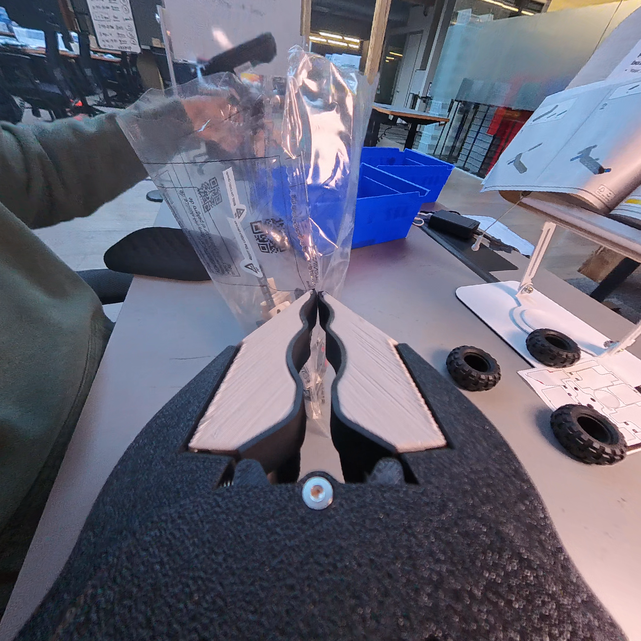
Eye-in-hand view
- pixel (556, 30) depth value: 3.266 metres
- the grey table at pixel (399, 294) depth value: 0.430 metres
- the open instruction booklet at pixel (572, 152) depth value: 0.299 metres
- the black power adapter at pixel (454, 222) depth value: 0.630 metres
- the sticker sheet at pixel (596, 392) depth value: 0.315 metres
